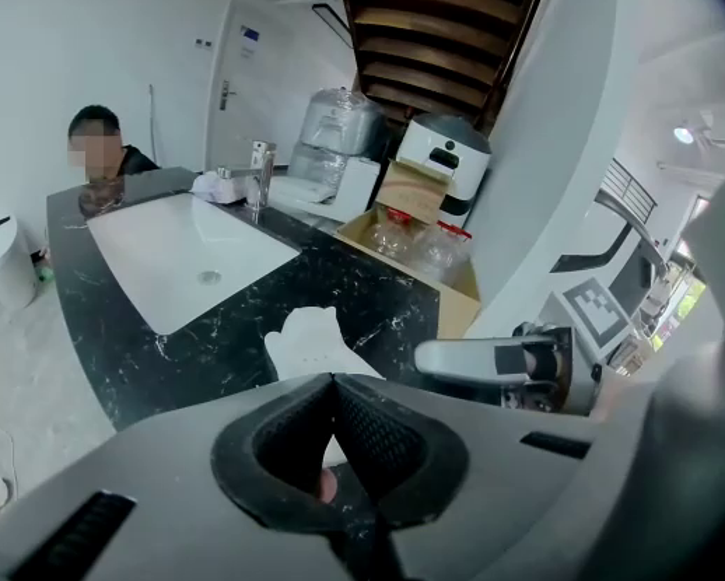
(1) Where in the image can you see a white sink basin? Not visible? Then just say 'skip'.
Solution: (x=198, y=261)
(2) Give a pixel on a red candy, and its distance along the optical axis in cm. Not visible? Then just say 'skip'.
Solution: skip
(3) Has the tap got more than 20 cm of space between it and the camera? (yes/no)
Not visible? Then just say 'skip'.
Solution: yes
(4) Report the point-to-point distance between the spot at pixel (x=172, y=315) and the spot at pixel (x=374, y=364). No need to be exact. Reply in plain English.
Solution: About 26 cm apart.
